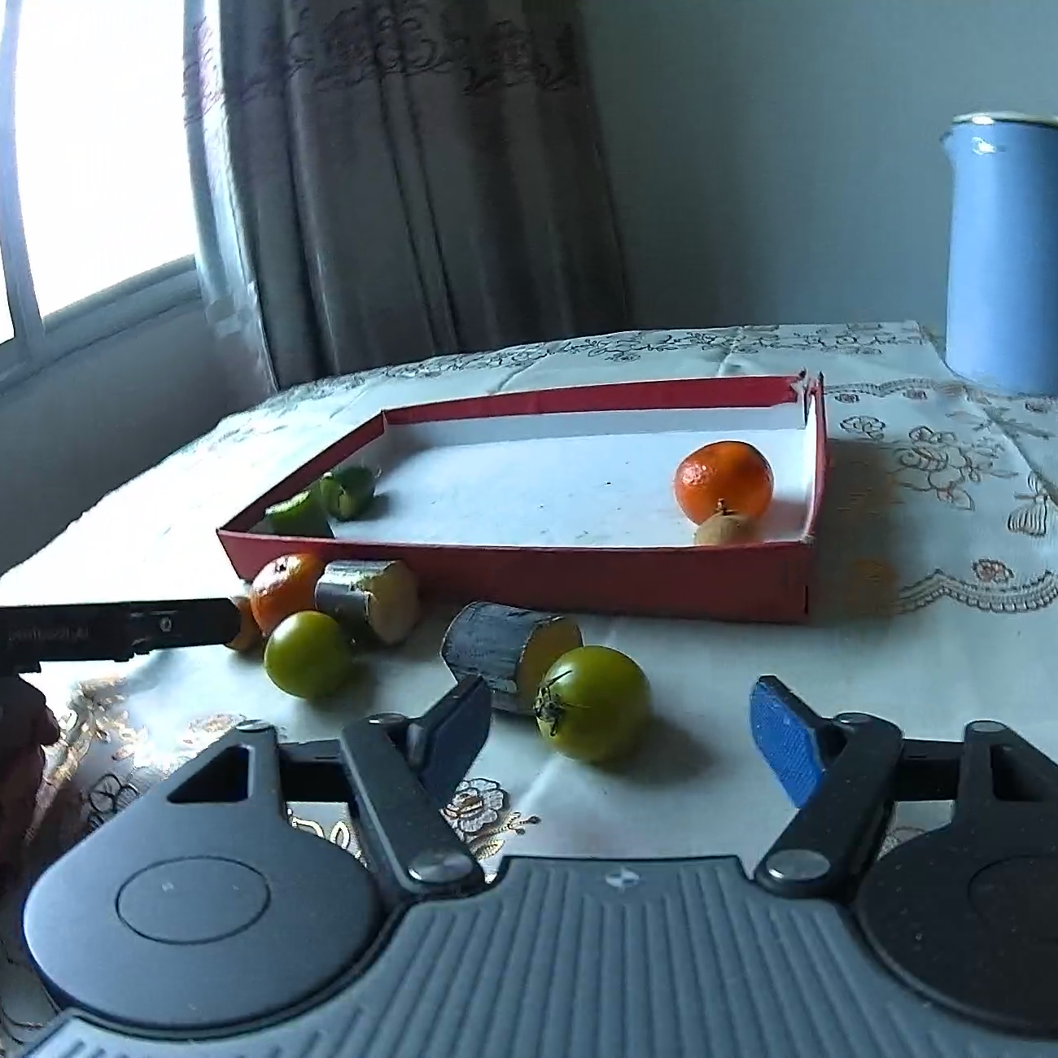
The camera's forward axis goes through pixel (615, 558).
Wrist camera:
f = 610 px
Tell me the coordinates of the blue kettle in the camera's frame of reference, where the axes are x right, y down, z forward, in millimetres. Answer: (313, -177, 363)
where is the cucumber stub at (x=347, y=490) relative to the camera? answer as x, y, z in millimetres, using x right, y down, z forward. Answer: (-162, -31, 339)
